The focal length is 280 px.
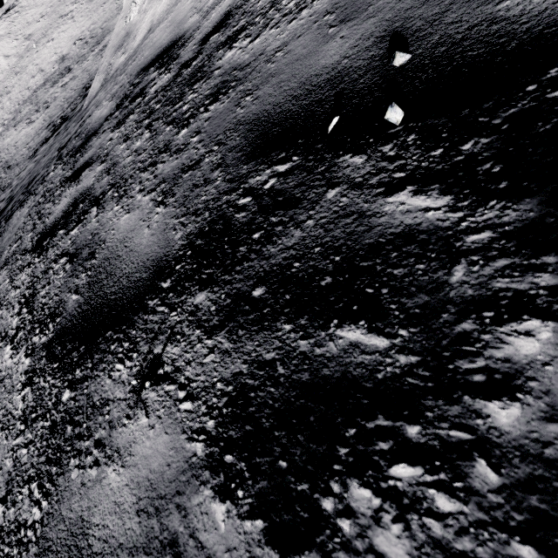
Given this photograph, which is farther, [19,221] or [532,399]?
[19,221]

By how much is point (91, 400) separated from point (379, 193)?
1397 millimetres

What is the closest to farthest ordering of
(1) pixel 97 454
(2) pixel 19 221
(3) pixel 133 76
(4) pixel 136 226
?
(1) pixel 97 454 → (4) pixel 136 226 → (3) pixel 133 76 → (2) pixel 19 221

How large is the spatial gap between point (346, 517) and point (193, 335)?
0.71m

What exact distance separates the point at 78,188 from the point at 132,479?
326 centimetres

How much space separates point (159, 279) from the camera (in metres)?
1.33

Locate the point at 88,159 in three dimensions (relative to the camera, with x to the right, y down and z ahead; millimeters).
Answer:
(-2421, -1523, 3545)

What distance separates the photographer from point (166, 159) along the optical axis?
2016 mm

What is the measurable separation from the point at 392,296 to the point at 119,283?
1440mm

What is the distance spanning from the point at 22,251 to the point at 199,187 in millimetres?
3258

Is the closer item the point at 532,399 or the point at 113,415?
the point at 532,399

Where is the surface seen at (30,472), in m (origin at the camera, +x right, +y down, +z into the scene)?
(-1.06, 0.83, 1.20)

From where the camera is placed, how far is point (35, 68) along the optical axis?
41531 millimetres

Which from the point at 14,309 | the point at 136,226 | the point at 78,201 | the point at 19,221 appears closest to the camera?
the point at 136,226

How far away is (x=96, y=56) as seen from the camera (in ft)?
94.2

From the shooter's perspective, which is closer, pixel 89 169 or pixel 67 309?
pixel 67 309

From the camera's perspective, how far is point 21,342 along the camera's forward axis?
198cm

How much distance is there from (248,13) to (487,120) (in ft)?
8.72

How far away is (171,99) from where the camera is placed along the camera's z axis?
2.67m

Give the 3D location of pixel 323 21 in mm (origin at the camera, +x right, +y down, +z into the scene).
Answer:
(259, -1513, 1639)

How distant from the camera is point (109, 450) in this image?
39.4 inches

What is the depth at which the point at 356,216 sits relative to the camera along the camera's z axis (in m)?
0.87

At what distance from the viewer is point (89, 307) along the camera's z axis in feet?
5.28
